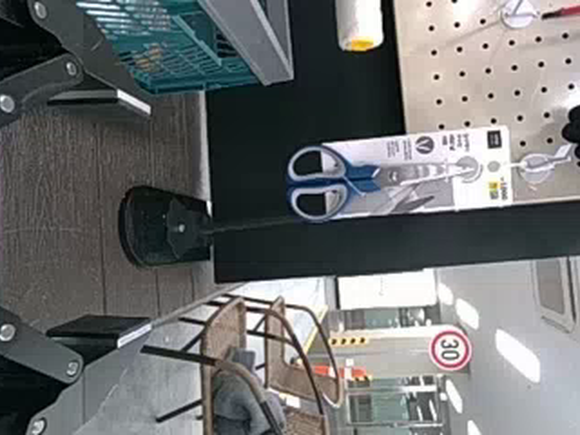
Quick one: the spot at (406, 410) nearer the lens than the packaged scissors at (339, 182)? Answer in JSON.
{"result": false}
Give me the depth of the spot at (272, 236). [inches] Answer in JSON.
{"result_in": 21.8}
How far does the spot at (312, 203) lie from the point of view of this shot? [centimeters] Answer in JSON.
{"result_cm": 52.7}
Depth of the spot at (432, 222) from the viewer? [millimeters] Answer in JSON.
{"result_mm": 504}
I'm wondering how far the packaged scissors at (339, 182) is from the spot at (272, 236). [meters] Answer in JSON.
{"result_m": 0.197}
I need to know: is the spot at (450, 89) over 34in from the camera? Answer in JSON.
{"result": false}
